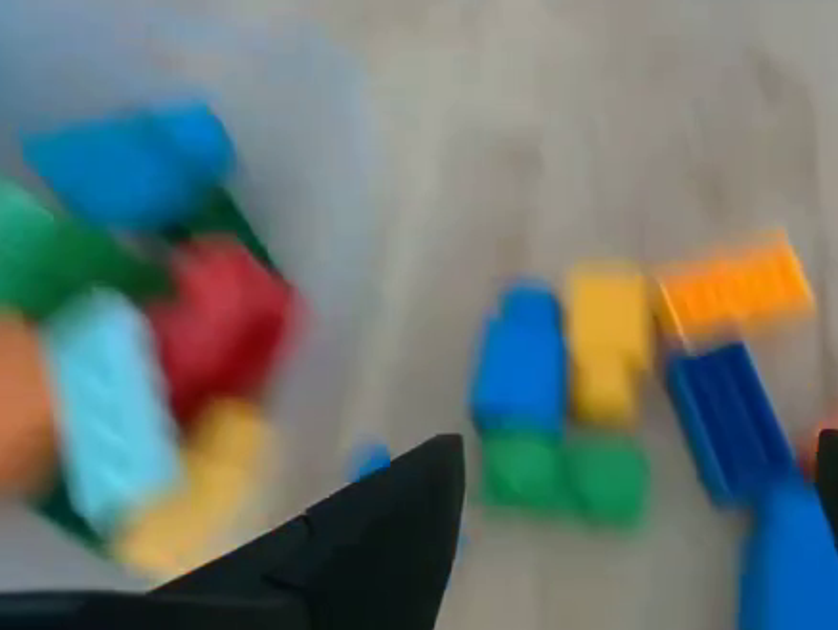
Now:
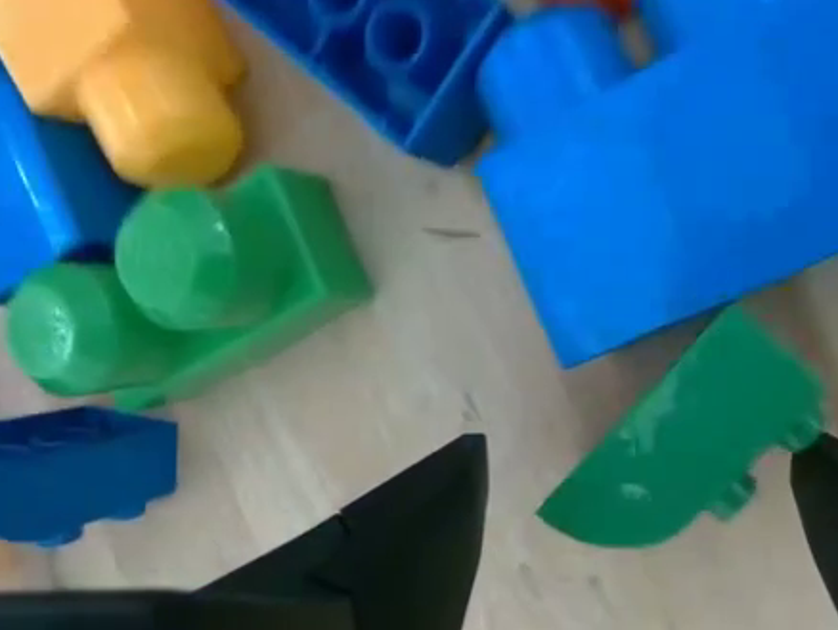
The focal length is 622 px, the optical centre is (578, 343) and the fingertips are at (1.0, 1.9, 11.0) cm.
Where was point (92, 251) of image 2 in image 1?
[555, 436]
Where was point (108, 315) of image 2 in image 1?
[551, 476]
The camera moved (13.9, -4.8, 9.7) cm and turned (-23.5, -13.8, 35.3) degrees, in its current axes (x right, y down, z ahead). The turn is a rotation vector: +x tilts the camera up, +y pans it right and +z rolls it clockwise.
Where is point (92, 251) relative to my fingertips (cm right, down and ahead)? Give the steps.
In image 1: (555, 436)
Lens distortion: small
Corrected for the turn = (555, 436) rotated by (23.5, 13.8, -35.3) degrees = (681, 139)
Shift in x = 681 − 92 = 589 px
Pixels from centre = 681 − 578 = 103 px
Depth = (focal length × move right − pixels from centre × move ahead) ÷ shift = (622 × 13.9 − 103 × 9.7) ÷ 589 = (8645.8 − 999.1) ÷ 589 = 7646.7 ÷ 589 = 13.0 cm
Right of the camera ≈ -10.3 cm
Down from the camera ≈ -2.0 cm
Offset = (right, down, depth) − fingertips = (-10.3, -2.0, 13.0) − (1.0, 1.9, 11.0) = (-11.3, -3.9, 2.0) cm
Would the fingertips close on that exact spot? no
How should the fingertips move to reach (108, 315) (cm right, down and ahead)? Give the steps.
In image 1: (551, 476)
Lens distortion: small
Corrected for the turn = (551, 476) rotated by (23.5, 13.8, -35.3) degrees = (701, 176)
Shift in x = 701 − 108 = 593 px
Pixels from centre = 701 − 578 = 123 px
Depth = (focal length × move right − pixels from centre × move ahead) ÷ shift = (622 × 13.9 − 123 × 9.7) ÷ 593 = (8645.8 − 1193.1) ÷ 593 = 7452.7 ÷ 593 = 12.6 cm
Right of the camera ≈ -9.7 cm
Down from the camera ≈ -0.6 cm
Offset = (right, down, depth) − fingertips = (-9.7, -0.6, 12.6) − (1.0, 1.9, 11.0) = (-10.7, -2.5, 1.6) cm
Would the fingertips close on that exact spot? no
